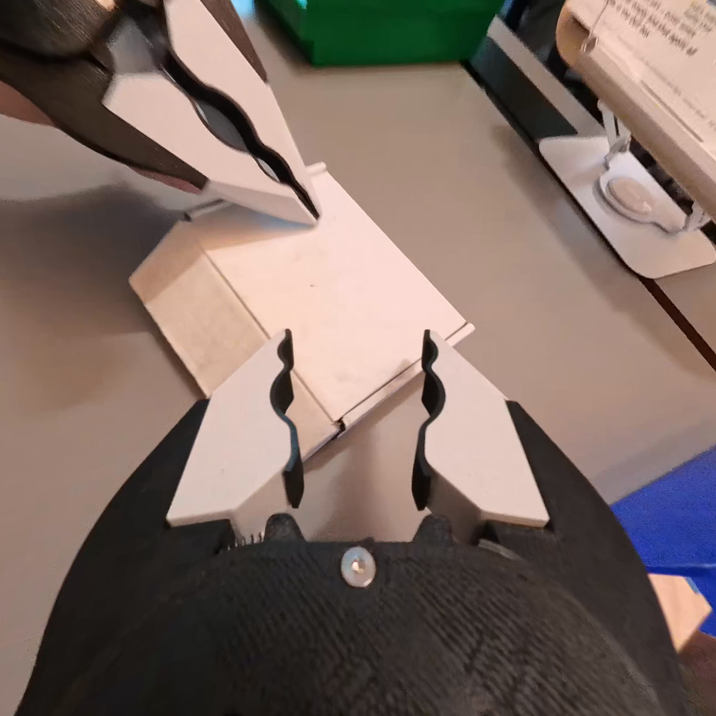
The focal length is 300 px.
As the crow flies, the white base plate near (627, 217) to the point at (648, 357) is 19 centimetres.
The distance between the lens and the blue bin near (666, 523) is 16 centimetres.
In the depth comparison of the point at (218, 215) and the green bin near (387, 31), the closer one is the point at (218, 215).
